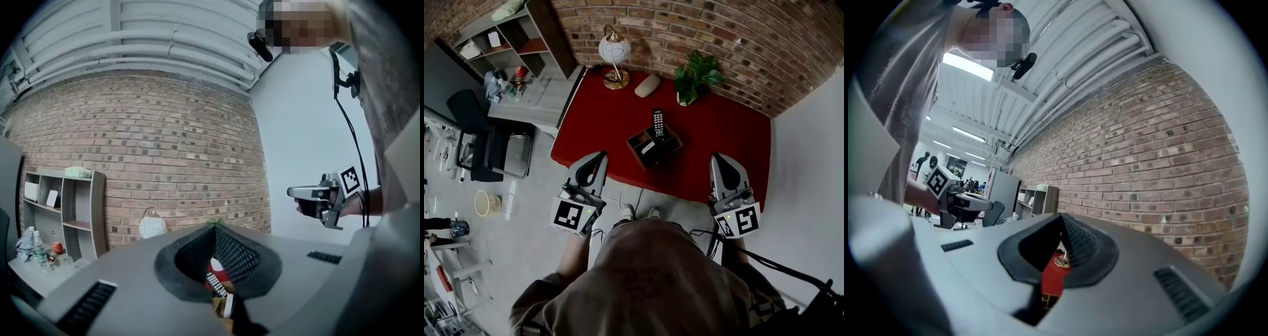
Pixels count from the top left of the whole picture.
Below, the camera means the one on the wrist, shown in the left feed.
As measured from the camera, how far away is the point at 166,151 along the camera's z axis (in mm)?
730

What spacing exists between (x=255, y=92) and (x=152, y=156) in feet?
5.164

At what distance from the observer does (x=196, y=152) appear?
0.815 m

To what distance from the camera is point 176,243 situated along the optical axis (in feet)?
0.221

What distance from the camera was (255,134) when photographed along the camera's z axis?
1144mm

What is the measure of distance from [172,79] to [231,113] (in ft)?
2.549

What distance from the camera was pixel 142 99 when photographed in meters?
0.752

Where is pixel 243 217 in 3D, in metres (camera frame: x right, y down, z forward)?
(0.286, 0.427, 0.822)

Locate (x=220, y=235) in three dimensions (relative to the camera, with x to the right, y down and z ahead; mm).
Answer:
(10, 69, 95)

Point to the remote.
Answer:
(215, 282)

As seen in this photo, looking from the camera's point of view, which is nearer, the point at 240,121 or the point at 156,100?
the point at 156,100

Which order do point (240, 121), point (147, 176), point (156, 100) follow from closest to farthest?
point (147, 176) < point (156, 100) < point (240, 121)

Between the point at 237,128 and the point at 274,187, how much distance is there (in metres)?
0.737

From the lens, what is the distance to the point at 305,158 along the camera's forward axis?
2.319ft

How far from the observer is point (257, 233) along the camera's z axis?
0.080m

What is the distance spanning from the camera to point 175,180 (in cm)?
70.7

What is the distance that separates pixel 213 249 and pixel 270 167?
1.141 m

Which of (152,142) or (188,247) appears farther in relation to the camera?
(152,142)
